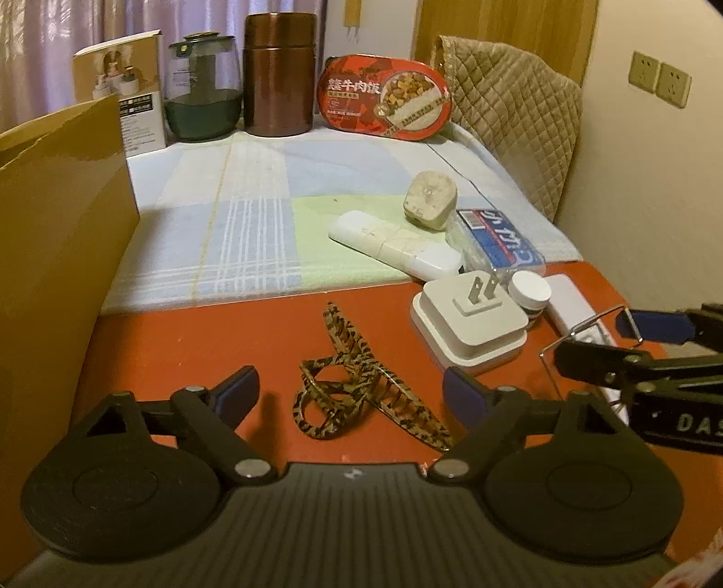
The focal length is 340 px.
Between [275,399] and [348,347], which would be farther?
[348,347]

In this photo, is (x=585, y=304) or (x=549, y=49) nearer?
(x=585, y=304)

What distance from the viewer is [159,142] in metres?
0.394

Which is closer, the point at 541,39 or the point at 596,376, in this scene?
the point at 596,376

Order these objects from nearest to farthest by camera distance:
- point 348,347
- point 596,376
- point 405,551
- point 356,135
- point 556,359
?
point 405,551, point 596,376, point 556,359, point 348,347, point 356,135

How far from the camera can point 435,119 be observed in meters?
0.456

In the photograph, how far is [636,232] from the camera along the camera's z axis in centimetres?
59.3

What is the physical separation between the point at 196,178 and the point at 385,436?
0.336 meters

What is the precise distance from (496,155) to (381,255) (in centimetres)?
52.1

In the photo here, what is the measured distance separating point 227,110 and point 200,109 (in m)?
0.043

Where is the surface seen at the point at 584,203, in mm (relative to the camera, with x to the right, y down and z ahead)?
(586, -233, 726)

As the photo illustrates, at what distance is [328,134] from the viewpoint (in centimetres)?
46.9

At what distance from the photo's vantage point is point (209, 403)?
0.328 feet

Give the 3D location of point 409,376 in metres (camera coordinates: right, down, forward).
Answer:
(0.027, 0.047, 0.189)

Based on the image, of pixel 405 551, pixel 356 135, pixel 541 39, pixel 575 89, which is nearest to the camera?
pixel 405 551

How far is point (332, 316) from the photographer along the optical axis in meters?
0.199

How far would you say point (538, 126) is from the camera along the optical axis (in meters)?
0.601

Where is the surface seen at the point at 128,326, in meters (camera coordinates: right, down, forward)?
(-0.154, 0.022, 0.187)

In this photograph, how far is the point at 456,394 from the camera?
0.126m

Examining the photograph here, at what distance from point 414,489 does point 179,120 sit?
0.517 m

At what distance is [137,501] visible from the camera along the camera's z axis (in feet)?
0.140

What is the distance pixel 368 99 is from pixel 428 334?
41.1 cm

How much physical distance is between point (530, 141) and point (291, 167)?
55.0cm
